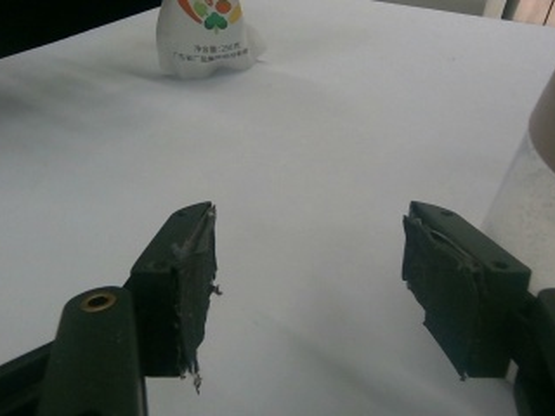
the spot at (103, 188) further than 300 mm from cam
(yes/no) No
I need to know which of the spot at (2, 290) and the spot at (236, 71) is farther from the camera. spot at (236, 71)
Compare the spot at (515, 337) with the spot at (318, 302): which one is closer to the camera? spot at (515, 337)
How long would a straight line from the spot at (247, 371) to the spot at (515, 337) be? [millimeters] 94
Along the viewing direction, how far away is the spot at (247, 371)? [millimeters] 136
